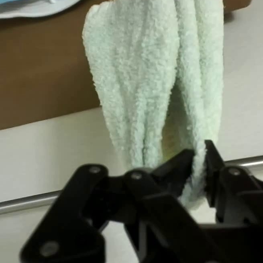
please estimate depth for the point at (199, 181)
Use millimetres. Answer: 160
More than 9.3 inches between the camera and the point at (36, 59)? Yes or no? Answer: Yes.
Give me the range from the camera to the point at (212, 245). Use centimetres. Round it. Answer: 8
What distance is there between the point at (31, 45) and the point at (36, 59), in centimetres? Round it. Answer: 4
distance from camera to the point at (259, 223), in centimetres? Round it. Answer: 9
